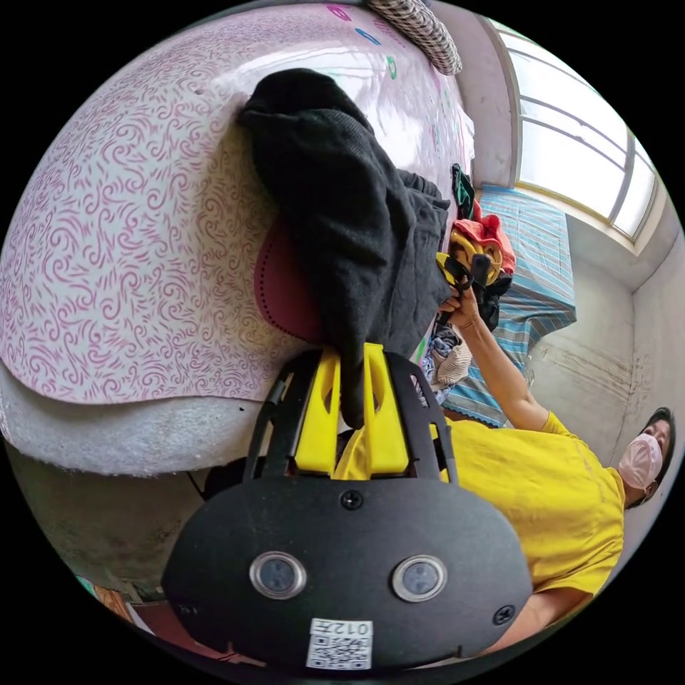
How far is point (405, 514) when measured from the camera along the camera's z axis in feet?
0.139

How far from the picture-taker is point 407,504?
0.147ft

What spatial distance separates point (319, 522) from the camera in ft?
0.135

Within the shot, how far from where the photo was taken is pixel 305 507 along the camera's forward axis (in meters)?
0.044

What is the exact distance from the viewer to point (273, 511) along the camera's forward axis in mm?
43

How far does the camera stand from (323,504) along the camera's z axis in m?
0.045

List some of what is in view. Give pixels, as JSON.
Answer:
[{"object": "mat", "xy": [128, 235]}]

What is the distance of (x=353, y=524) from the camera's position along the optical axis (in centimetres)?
4.1
